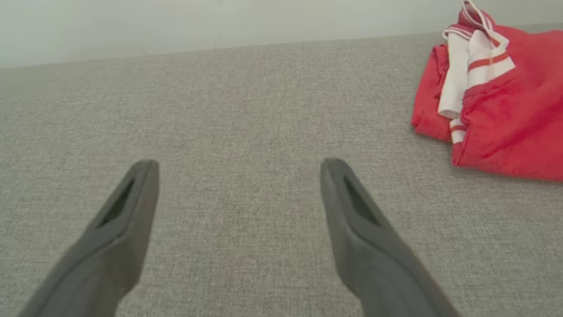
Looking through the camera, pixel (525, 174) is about 0.204 metres away.
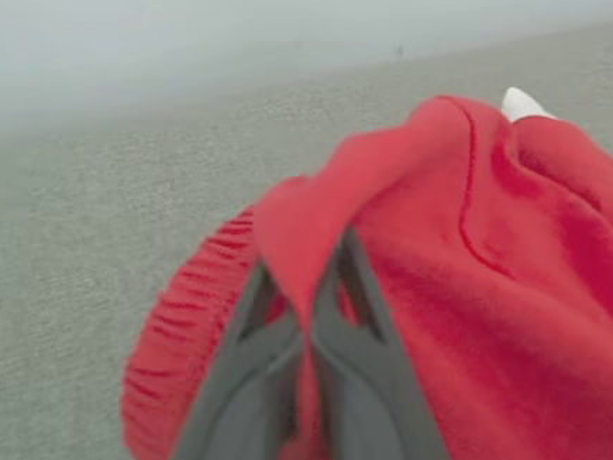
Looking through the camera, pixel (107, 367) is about 0.235 metres away.
